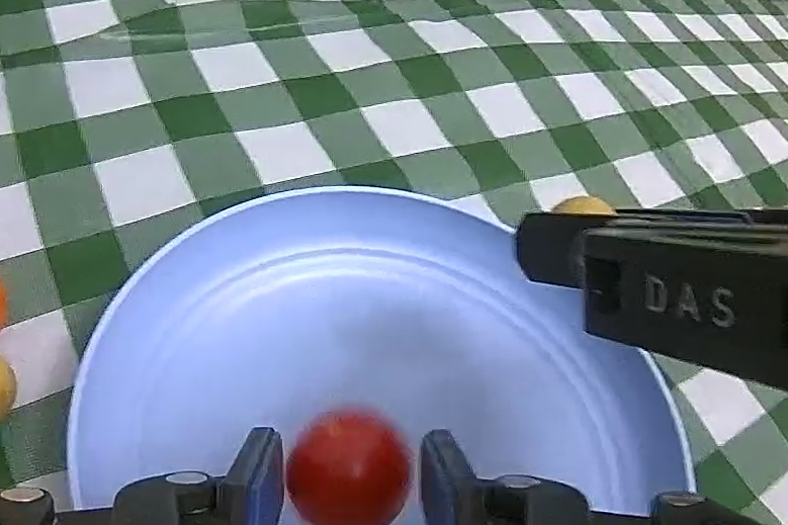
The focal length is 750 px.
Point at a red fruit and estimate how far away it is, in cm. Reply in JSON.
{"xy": [350, 463], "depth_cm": 14.0}
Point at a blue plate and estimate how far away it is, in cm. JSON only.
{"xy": [287, 308], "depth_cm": 26.1}
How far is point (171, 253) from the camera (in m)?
0.24
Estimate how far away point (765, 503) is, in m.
0.26
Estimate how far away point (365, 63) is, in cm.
36.3
